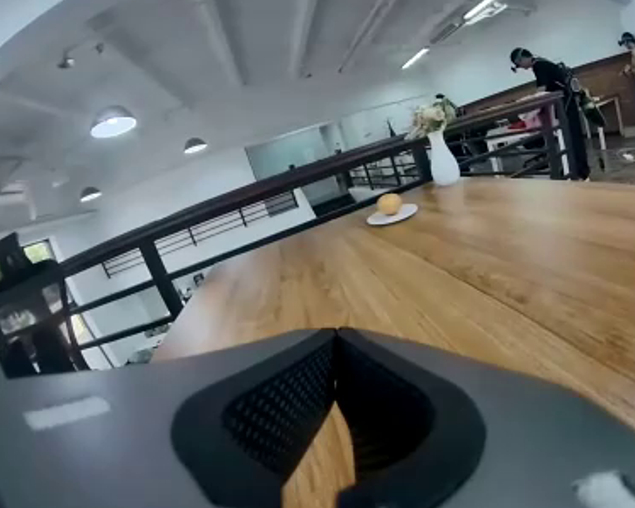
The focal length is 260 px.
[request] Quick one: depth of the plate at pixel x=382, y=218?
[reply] I'd estimate 74.0 cm.
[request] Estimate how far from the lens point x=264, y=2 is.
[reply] It's 276.9 cm away.
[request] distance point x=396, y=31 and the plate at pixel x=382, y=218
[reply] Best guess: 588.6 cm.
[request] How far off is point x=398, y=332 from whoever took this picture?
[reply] The camera is 31.0 cm from point x=398, y=332.
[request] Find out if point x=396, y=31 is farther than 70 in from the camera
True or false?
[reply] True
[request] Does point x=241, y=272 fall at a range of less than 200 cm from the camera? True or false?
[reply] True
